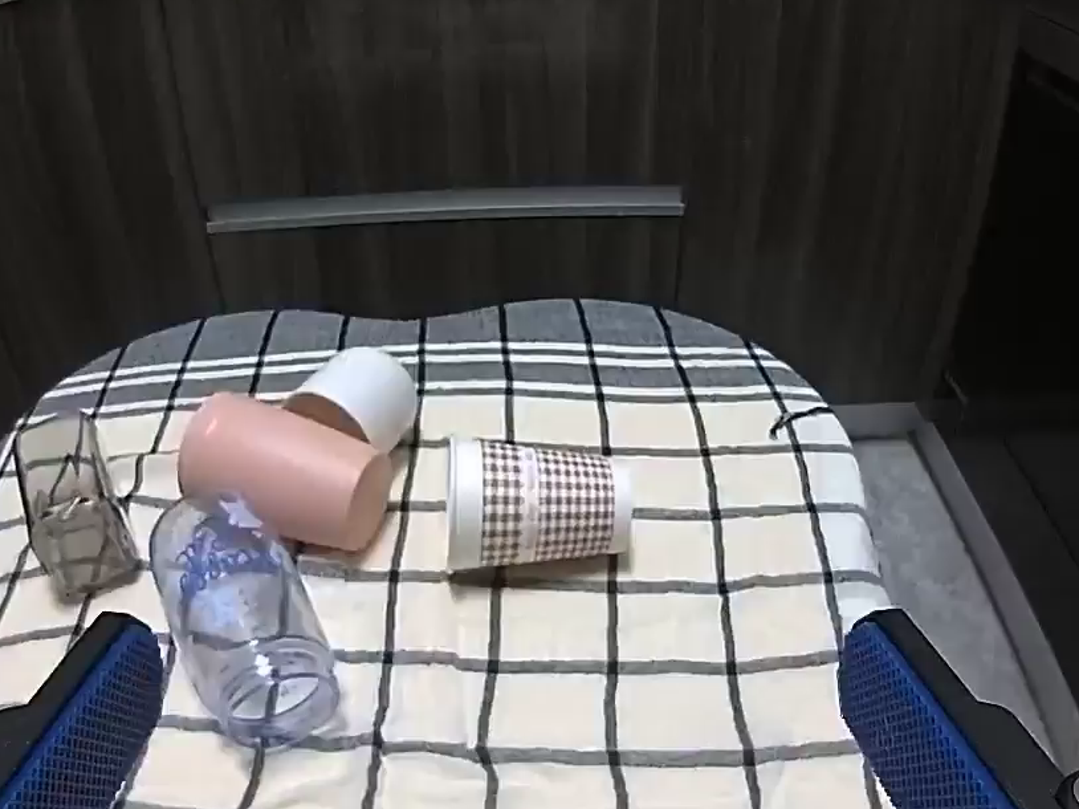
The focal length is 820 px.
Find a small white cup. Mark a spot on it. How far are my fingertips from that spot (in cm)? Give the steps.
Where the fingertips would meet: at (507, 610), depth ≈ 12.9 cm
Small white cup: at (366, 398), depth ≈ 47.0 cm
Forward = object depth - fingertip depth = 47.0 - 12.9 = 34.1 cm
Right of the fingertips ≈ -7.9 cm
Down from the fingertips ≈ -2.9 cm
Distance = sqrt(forward^2 + right^2 + down^2) = sqrt(34.1^2 + (-7.9)^2 + (-2.9)^2) = 35.1 cm
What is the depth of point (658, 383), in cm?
56.3
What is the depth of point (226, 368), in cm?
60.2
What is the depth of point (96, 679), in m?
0.08
